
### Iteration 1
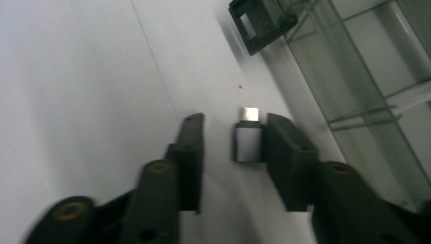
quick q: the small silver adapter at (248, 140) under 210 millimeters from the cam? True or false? True

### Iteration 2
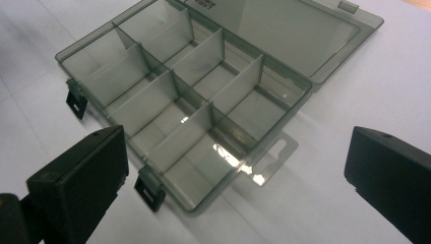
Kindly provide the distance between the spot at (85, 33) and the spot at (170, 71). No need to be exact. Around 176 millimeters
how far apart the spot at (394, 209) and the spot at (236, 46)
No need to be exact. Around 175 millimeters
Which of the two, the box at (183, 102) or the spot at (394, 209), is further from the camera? The box at (183, 102)
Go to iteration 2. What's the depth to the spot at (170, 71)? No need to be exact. Around 187 millimeters
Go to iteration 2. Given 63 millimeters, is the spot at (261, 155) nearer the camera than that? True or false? False
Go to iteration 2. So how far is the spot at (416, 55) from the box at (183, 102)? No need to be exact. Around 240 millimeters
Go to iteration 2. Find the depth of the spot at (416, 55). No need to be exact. Around 223 millimeters
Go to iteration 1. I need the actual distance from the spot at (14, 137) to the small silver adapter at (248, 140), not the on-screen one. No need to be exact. Around 118 millimeters
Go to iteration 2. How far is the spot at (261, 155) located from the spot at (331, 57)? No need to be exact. Around 148 millimeters
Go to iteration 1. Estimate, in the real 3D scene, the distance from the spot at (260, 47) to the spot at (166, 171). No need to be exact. Around 69 millimeters
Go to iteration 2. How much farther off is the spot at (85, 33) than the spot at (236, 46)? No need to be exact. Around 74 millimeters
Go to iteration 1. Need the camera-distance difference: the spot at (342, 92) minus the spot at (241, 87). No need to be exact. Around -31 millimeters
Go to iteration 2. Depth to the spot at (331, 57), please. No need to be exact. Around 230 millimeters
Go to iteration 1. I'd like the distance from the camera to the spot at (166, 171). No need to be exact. Around 66 millimeters
